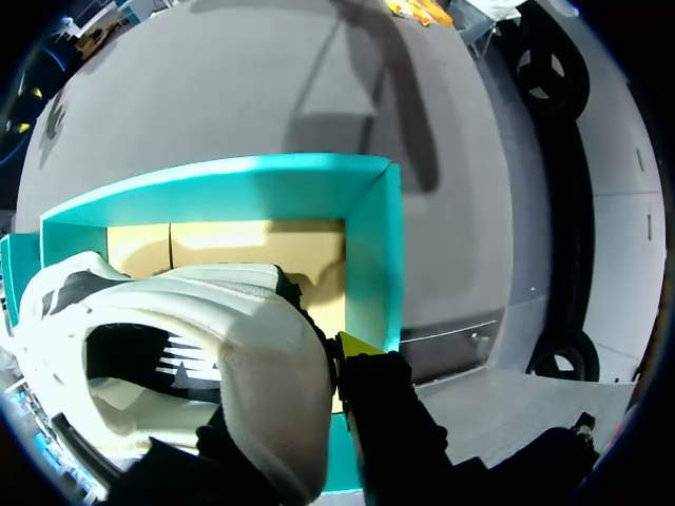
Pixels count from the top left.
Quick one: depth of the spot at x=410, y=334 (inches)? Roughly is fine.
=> Looks like 10 in.
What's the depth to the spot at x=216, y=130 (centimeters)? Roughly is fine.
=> It's 23 cm away.
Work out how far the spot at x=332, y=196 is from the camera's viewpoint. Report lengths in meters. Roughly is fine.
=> I'd estimate 0.15 m.
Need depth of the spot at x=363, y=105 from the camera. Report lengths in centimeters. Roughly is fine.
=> Looks like 24 cm.
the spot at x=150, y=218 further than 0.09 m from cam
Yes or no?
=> yes
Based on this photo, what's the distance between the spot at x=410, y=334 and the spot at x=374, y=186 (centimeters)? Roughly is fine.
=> Looks like 22 cm.
